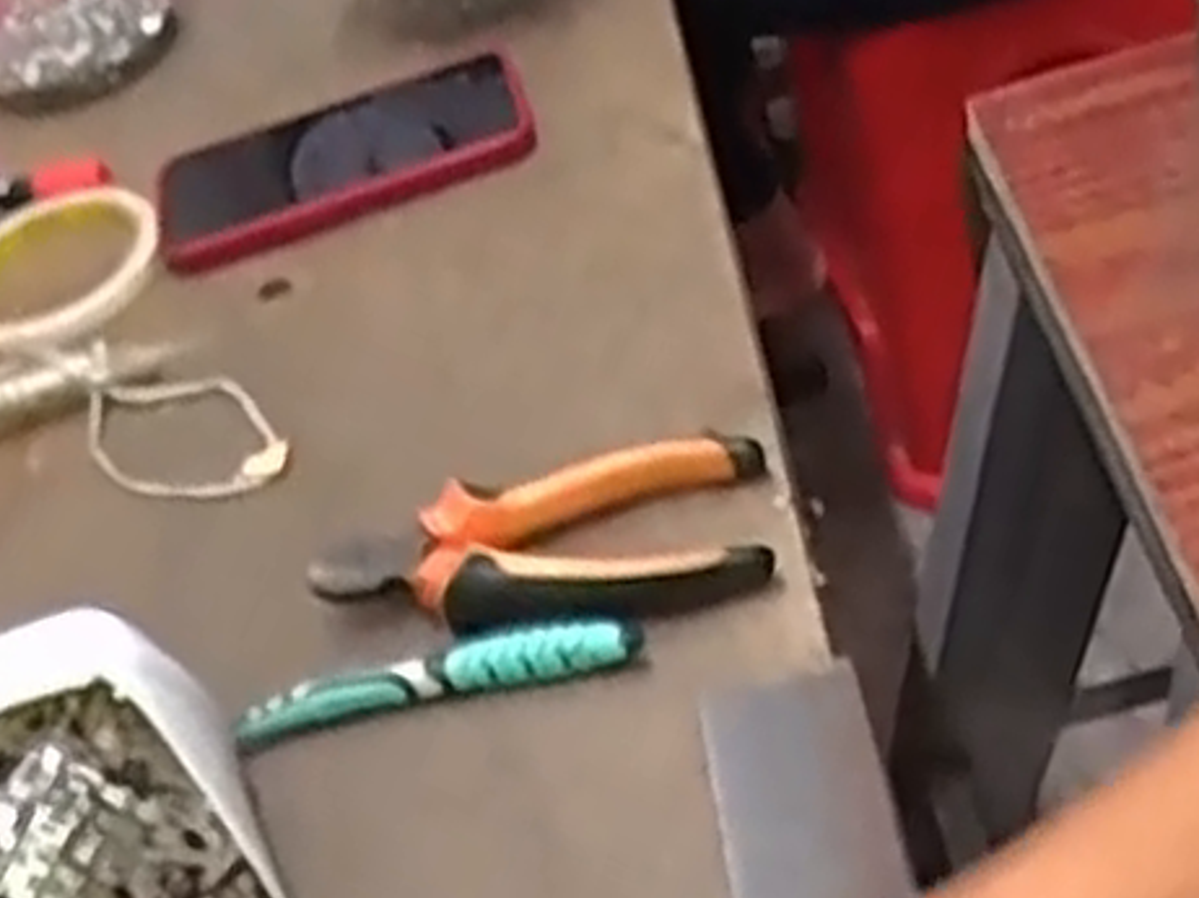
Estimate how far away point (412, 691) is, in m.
0.56
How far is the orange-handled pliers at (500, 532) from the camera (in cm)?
58.8
